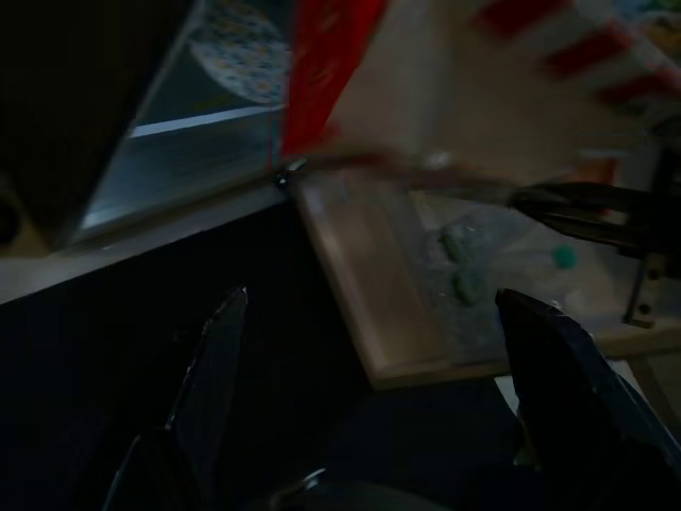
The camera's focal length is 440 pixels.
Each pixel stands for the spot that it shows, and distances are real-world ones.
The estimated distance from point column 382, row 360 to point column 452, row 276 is 30.6 cm.
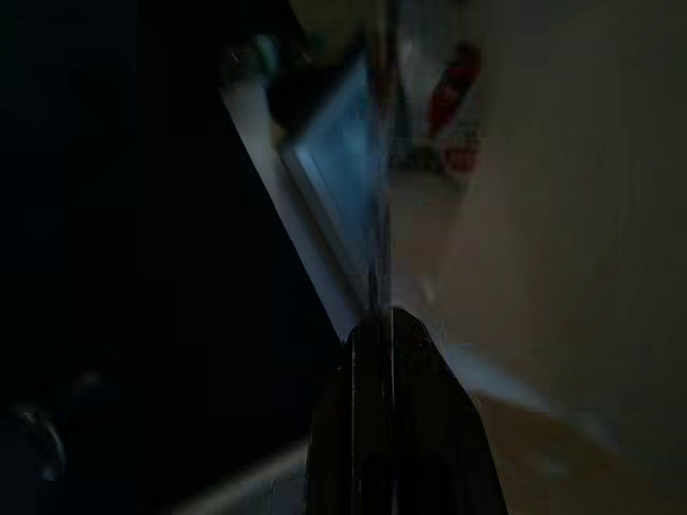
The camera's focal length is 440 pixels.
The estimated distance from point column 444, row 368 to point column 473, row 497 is 2.3 cm.
